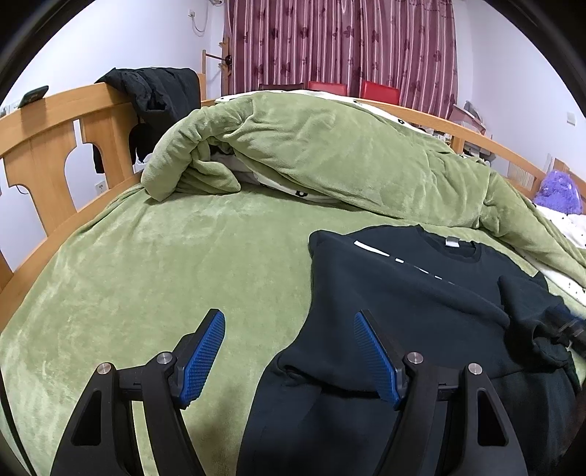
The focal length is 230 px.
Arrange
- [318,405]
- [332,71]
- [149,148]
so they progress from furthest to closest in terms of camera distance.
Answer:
[332,71] > [149,148] > [318,405]

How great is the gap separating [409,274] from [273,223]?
257mm

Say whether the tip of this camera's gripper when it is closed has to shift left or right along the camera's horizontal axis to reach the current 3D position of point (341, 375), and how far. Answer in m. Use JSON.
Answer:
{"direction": "right", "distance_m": 0.047}

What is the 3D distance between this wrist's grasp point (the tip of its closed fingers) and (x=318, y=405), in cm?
10.6

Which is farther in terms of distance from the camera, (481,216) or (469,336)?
(481,216)

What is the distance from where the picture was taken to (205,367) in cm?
8.6

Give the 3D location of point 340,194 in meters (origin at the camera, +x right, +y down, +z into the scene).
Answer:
(0.109, -0.130, 0.463)

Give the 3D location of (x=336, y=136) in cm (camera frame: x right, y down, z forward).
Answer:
(10.9, -27.8, 46.8)

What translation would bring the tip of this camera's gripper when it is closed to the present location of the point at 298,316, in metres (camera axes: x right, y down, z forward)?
(0.010, 0.039, 0.130)

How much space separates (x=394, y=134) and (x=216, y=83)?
2216 millimetres

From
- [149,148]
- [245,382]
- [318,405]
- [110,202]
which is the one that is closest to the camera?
[318,405]

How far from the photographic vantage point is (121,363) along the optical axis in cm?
18.7

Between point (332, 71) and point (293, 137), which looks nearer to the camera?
point (293, 137)

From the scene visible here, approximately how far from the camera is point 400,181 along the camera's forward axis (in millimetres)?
458

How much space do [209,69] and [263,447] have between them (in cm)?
272.0

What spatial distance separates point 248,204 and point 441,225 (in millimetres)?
451

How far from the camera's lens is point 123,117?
444 millimetres

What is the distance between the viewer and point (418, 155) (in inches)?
19.57

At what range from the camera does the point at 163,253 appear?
34.9cm

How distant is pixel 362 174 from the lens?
45.7cm

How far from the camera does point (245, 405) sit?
6.85 inches

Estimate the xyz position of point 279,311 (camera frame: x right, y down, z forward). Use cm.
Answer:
(-1.2, 6.8, 26.6)

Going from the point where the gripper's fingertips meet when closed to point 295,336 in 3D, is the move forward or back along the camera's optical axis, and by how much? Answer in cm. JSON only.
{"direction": "forward", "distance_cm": 10.8}

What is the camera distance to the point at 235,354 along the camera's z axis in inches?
8.59

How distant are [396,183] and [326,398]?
46.1cm

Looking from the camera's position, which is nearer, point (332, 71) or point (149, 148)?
point (149, 148)

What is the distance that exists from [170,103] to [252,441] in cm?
68.9
